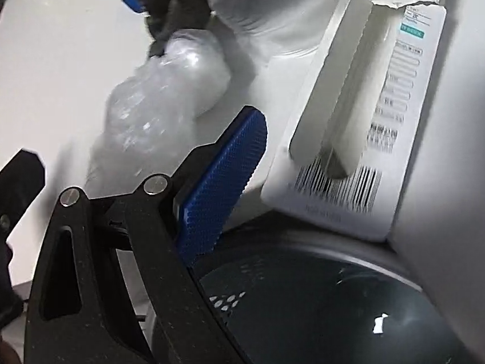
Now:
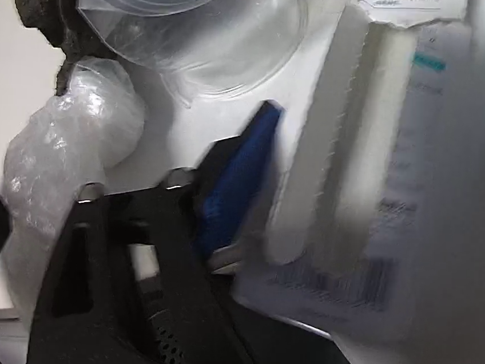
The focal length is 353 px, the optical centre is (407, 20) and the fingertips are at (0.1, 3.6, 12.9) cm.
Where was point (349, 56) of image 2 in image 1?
[356, 29]
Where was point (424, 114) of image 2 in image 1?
[406, 66]
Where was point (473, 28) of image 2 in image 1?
[450, 8]
